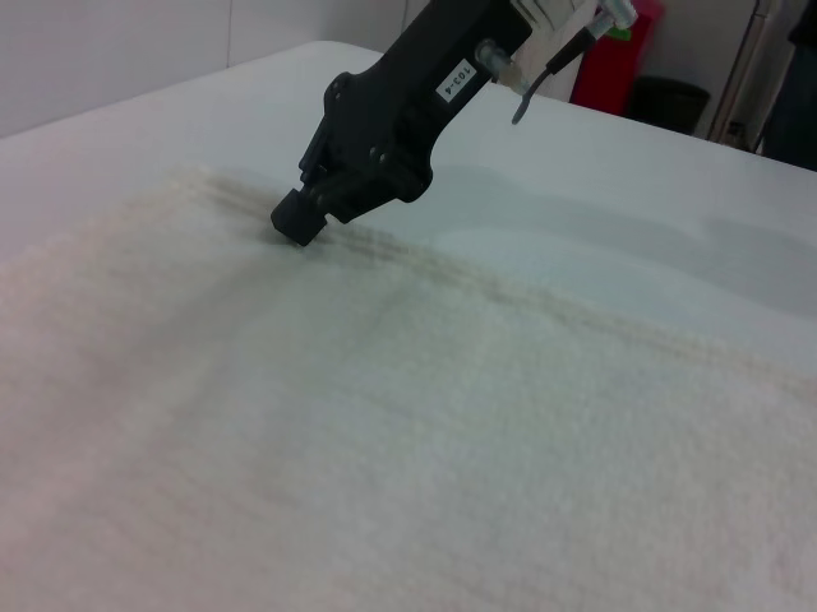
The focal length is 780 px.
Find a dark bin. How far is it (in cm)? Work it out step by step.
Position in the image: (670, 101)
Endpoints: (631, 93), (701, 113)
Size in the image = √((701 − 631)² + (113 − 93)²) = 73 px
Actual size ≈ 27.3 cm
Distance from the camera = focal length × actual size ÷ size in the image = 780 × 27.3 ÷ 73 = 291.7 cm
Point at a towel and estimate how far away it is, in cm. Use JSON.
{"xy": [382, 432], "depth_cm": 27.5}
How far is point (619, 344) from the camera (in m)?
0.357
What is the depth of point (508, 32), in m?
0.324
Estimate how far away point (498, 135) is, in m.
0.616
